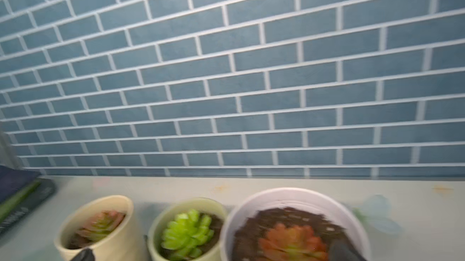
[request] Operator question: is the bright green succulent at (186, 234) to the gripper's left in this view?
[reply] Yes
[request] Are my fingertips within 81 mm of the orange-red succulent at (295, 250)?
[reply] No
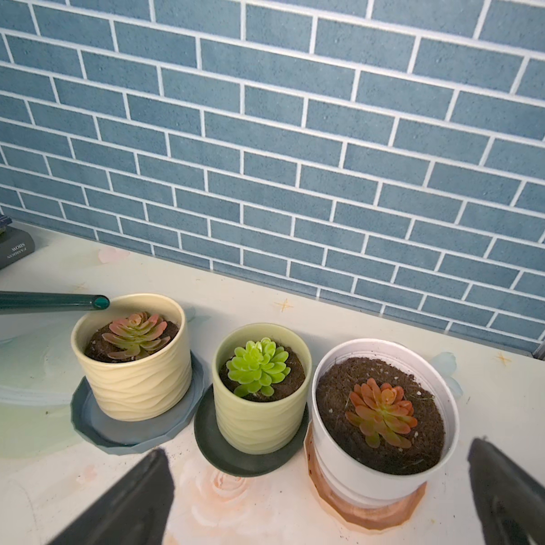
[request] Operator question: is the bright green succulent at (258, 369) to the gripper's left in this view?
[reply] Yes
